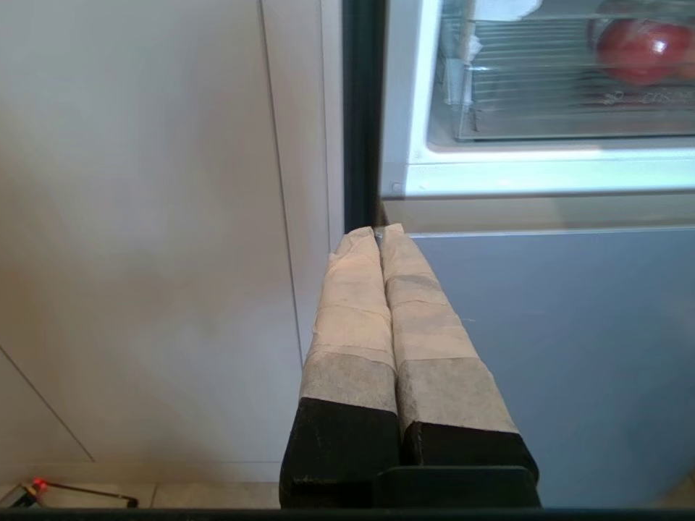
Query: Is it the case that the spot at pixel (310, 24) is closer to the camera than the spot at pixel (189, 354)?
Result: Yes.
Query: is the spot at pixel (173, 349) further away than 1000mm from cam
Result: No.
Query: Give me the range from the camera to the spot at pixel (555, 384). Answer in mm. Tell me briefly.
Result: From the lens, the spot at pixel (555, 384) is about 639mm away.
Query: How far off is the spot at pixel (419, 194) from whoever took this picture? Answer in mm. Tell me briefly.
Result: Relative to the camera, the spot at pixel (419, 194) sits at a depth of 507mm.
